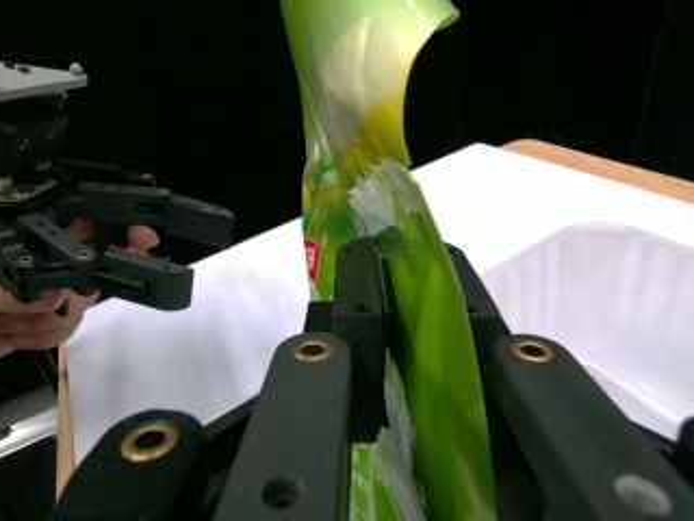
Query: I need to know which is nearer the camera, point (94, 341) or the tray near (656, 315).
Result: The tray near (656, 315).
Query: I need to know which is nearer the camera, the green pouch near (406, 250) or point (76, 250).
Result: The green pouch near (406, 250).
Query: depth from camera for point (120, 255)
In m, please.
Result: It's about 0.214 m away.
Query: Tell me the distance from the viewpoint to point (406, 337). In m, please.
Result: It's about 0.081 m away.
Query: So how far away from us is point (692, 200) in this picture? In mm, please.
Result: 410 mm from the camera.
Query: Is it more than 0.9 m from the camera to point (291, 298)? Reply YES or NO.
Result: NO
